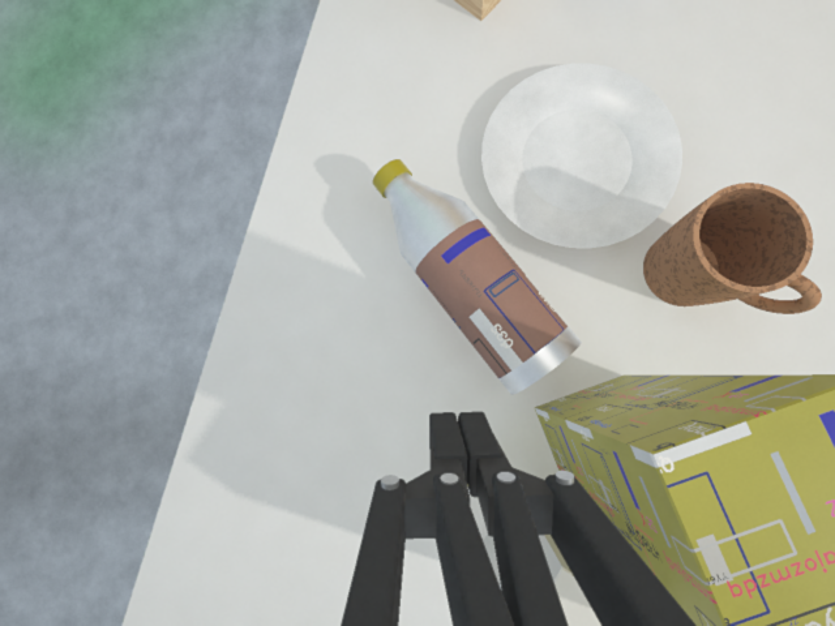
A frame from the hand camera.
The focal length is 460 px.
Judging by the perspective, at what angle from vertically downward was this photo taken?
9 degrees
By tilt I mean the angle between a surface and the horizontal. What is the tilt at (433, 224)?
5 degrees
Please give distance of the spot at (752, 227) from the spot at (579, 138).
14.8 cm
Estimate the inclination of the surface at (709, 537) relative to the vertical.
90 degrees
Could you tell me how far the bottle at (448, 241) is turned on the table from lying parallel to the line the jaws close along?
54 degrees
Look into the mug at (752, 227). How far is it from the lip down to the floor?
8.7 cm
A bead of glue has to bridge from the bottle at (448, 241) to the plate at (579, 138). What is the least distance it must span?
2.7 cm
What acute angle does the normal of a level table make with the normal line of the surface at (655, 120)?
14 degrees
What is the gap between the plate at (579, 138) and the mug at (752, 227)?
1.2 cm
